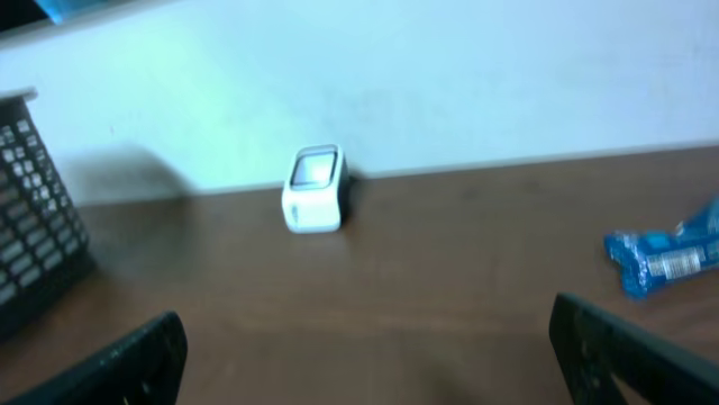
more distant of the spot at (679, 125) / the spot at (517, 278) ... spot at (679, 125)
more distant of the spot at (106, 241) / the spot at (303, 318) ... spot at (106, 241)
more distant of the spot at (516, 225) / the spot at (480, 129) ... spot at (480, 129)
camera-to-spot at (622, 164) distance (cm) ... 53.5
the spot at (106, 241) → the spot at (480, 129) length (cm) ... 69.8
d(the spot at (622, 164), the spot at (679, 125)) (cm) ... 9.6
